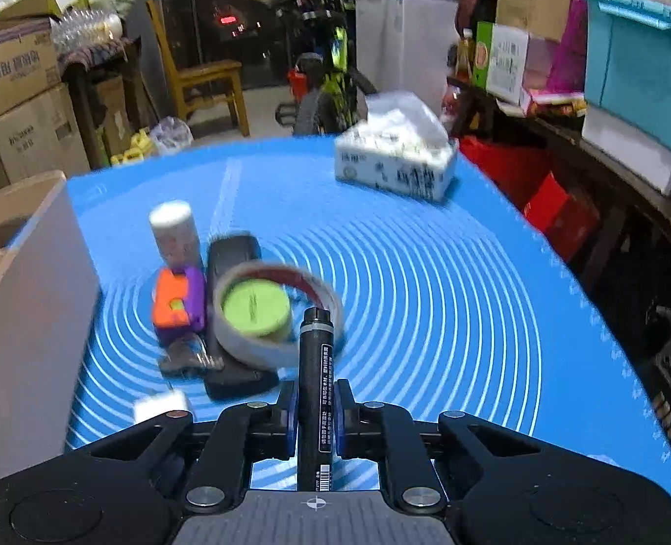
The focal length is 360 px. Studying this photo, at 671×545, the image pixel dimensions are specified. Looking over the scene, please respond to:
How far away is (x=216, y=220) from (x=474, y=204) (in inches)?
11.63

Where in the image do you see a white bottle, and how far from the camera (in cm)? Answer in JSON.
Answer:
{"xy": [173, 232], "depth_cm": 27.9}

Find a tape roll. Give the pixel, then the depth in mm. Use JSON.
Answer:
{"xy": [278, 348], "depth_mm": 218}

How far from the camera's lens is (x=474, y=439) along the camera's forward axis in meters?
0.074

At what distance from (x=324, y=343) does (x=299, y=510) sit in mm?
83

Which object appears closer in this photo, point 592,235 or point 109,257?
point 109,257

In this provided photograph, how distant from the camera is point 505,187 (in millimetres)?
977

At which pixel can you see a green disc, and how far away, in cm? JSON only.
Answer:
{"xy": [251, 307], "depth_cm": 23.8}

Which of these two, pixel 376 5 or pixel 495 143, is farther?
pixel 376 5

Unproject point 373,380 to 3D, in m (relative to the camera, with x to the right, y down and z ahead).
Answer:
(0.025, 0.069, 0.231)

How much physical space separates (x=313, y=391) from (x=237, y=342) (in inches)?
4.34

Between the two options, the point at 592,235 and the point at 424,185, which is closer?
the point at 424,185

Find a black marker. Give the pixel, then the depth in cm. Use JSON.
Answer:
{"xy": [315, 379], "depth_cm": 12.5}

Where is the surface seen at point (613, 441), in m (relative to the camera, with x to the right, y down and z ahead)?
(0.196, 0.110, 0.180)

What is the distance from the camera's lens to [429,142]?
0.406 metres

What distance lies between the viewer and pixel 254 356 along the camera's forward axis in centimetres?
21.9

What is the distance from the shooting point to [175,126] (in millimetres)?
1619

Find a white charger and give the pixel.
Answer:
(159, 405)

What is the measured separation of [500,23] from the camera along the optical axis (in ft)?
2.759

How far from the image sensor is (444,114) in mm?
1273

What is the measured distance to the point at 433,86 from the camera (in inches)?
51.11

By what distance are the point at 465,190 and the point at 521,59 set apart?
650 mm

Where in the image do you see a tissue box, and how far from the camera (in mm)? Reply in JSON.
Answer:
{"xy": [396, 162], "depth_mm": 401}
